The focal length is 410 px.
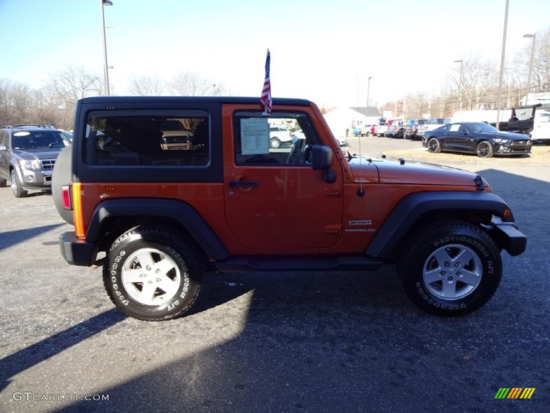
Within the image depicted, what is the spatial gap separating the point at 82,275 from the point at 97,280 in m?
0.28

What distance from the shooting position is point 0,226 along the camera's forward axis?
7.32 metres

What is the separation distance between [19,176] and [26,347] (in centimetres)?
787

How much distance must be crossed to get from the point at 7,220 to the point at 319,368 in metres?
7.24

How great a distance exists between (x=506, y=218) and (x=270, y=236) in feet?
7.04

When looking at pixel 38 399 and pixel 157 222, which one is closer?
pixel 38 399

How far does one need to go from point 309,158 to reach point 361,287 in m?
1.64

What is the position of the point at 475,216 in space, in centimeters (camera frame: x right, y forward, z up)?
(191, 394, -9)

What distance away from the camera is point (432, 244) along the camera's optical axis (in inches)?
140

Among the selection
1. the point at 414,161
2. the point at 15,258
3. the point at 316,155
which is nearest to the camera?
the point at 316,155

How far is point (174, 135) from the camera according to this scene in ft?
11.7

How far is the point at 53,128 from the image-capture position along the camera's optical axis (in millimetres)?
11805

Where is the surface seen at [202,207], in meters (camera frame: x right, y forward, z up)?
(-0.62, 3.57, -0.01)

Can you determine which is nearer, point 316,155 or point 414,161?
point 316,155

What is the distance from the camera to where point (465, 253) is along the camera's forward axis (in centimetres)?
360

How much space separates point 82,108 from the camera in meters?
3.49

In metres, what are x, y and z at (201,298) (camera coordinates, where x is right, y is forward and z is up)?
(-0.75, 4.22, -0.94)

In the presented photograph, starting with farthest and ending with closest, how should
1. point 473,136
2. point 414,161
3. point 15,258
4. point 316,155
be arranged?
point 473,136 → point 15,258 → point 414,161 → point 316,155

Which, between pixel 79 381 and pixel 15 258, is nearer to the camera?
pixel 79 381

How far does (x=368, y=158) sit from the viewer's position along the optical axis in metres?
4.39

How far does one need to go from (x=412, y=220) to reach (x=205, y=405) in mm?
2176

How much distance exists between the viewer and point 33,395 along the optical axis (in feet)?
8.83

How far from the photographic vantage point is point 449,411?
2498mm
